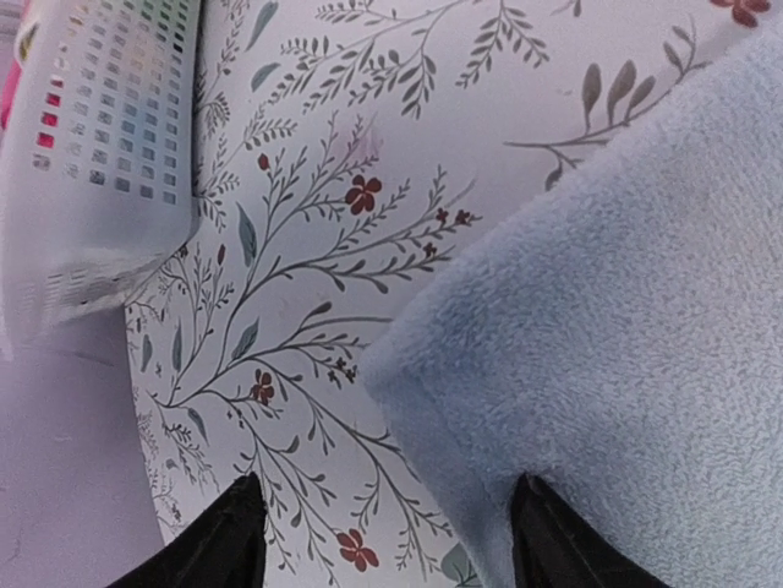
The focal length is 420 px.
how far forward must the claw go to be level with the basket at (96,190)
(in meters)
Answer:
0.086
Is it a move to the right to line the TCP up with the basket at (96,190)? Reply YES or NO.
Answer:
NO.
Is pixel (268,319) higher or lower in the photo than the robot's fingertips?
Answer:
Higher.
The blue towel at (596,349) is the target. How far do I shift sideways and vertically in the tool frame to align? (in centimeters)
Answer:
right by 4.6, up by 3.8
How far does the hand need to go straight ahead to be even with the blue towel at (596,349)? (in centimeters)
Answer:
0.8
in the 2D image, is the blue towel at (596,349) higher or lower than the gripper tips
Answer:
Higher.
